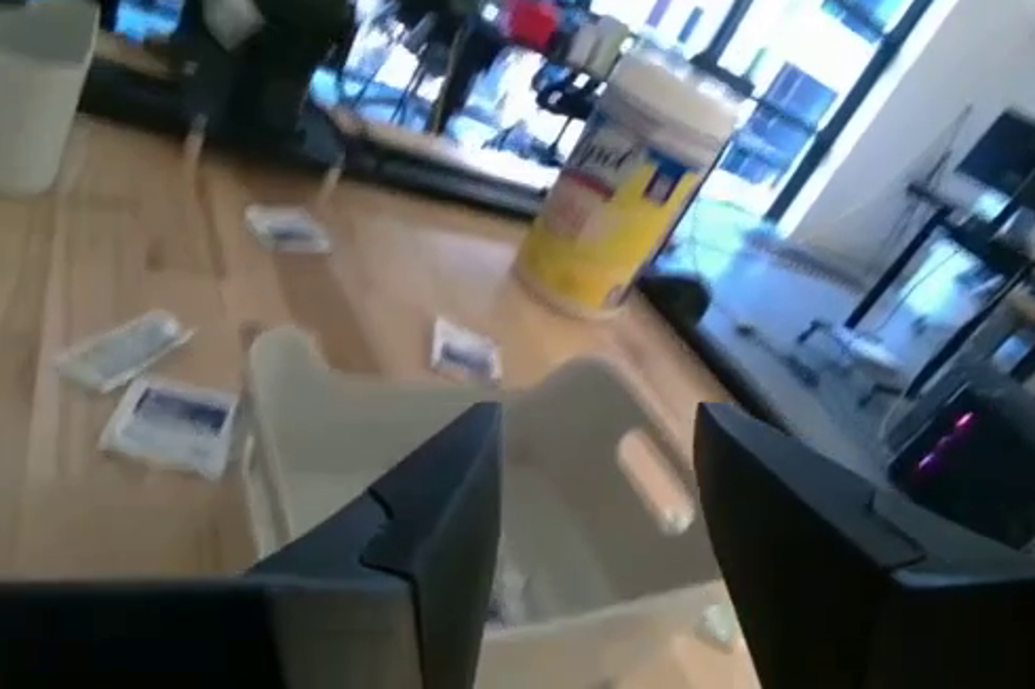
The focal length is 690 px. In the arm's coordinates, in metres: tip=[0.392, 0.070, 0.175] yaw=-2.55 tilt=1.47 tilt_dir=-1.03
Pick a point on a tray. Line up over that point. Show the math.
Tray: at (553, 456)
Going straight down, the gripper lands: below the image
Error right in the image ≈ 0.068 m
Error up in the image ≈ 0.217 m
Image right, in the arm's axes = (cos(yaw), sin(yaw)) = (cos(-2.55), sin(-2.55)) = (-0.830, -0.558)
Image up, in the arm's axes = (-sin(yaw), cos(yaw)) = (0.558, -0.830)
Move = error right × image right + error up × image up = 0.068 × (-0.830, -0.558) + 0.217 × (0.558, -0.830) = (0.065, -0.218) m
Goal = tip + move = (0.392, 0.070) + (0.065, -0.218) = (0.457, -0.148) m
Distance to move = √(0.065² + (-0.218)²) = 0.227 m
Lined up before moving (within 0.02 m)? 0.227 ≥ 0.02, so no
